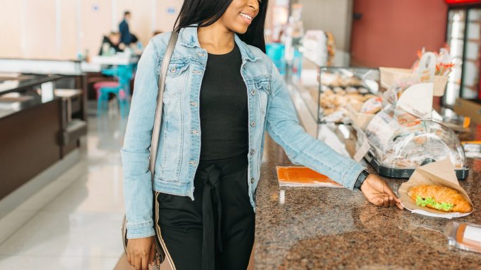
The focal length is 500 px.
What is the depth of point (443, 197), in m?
1.560
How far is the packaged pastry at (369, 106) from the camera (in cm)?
256.4
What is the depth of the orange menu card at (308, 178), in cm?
187.2
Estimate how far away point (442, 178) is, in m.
1.621
